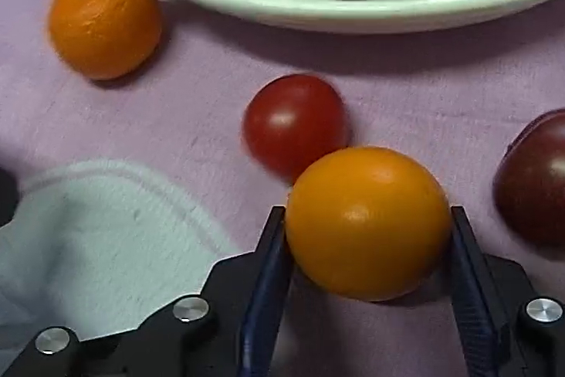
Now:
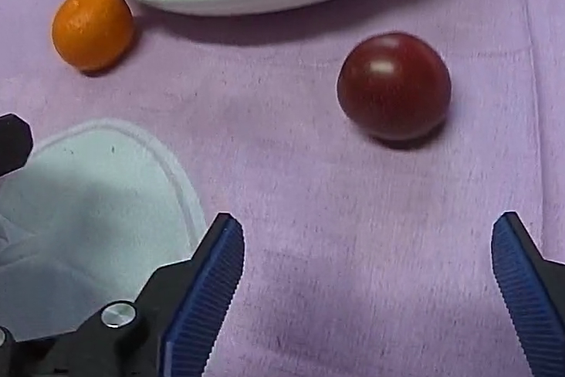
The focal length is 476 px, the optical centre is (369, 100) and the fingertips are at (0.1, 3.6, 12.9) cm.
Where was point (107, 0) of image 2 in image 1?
out of view
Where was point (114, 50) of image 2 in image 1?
[135, 57]
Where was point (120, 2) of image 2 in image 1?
out of view
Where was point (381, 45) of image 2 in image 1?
[563, 136]
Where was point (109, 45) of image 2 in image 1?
[128, 51]
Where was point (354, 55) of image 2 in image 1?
[527, 145]
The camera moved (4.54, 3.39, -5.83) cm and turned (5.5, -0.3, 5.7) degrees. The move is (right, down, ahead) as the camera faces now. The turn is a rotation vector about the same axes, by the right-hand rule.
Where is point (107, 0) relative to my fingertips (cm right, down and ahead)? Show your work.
Same point in image 1: out of view, so can't triangulate
Depth ≈ 21.0 cm
Right of the camera ≈ -13.2 cm
Down from the camera ≈ -5.0 cm
From the fingertips = (right, down, depth) − fingertips = (-13.2, -5.0, 21.0) − (0.1, 3.6, 12.9) = (-13.3, -8.6, 8.1) cm
Between the fingers? no
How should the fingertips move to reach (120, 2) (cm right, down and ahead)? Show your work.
Same point in image 1: out of view, so can't triangulate
Depth ≈ 21.6 cm
Right of the camera ≈ -12.7 cm
Down from the camera ≈ -5.0 cm
From the fingertips = (right, down, depth) − fingertips = (-12.7, -5.0, 21.6) − (0.1, 3.6, 12.9) = (-12.8, -8.6, 8.7) cm
Between the fingers? no
